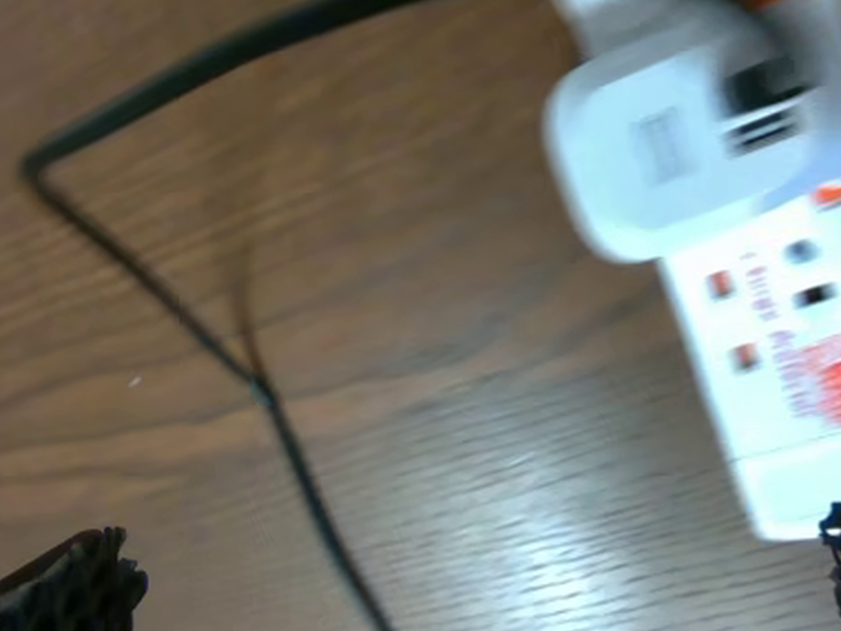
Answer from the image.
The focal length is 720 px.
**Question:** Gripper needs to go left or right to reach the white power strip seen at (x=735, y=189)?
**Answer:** right

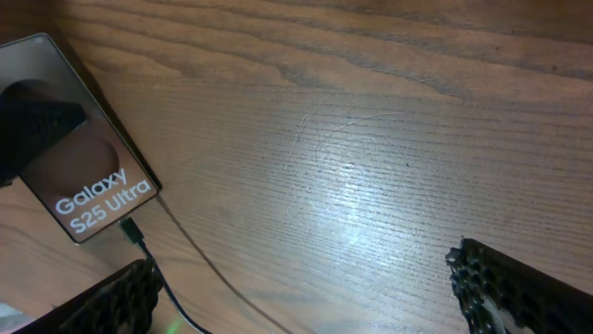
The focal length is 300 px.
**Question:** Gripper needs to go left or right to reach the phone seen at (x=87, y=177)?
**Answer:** left

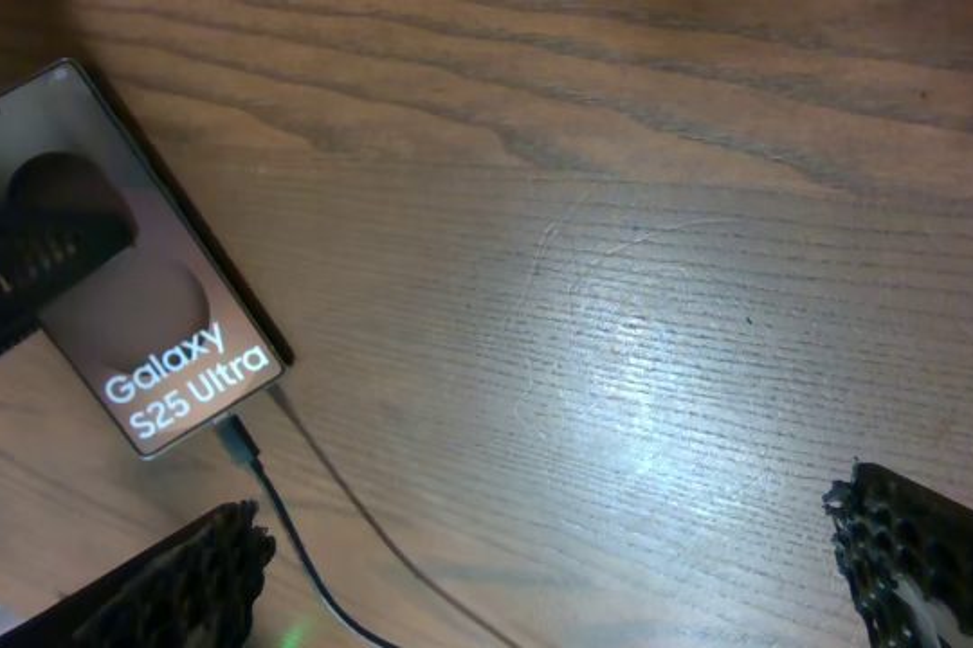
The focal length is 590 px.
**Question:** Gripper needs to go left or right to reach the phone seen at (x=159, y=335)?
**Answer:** left

